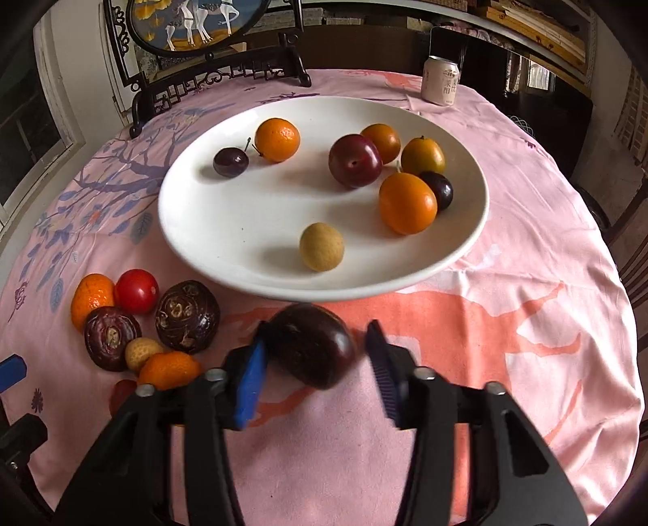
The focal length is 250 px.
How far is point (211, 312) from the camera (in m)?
0.121
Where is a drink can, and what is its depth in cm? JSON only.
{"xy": [441, 81], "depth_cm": 30.0}
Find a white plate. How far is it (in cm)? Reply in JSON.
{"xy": [194, 226], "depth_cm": 15.4}
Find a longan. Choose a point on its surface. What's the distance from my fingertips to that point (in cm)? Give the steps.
Where the fingertips would meet: at (322, 332), depth ≈ 12.9 cm
Longan: at (321, 247), depth ≈ 12.9 cm
Ahead = object depth − fingertip depth = 12.9 − 12.9 = 0.0 cm
Right of the fingertips ≈ 0.0 cm
Down from the fingertips ≈ -4.5 cm
Distance = √(ahead² + right² + down²) = √(0.0² + 0.0² + (-4.5)²) = 4.5 cm
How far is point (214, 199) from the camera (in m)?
0.182
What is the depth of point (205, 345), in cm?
11.8
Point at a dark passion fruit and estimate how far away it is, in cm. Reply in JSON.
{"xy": [312, 344], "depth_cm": 9.2}
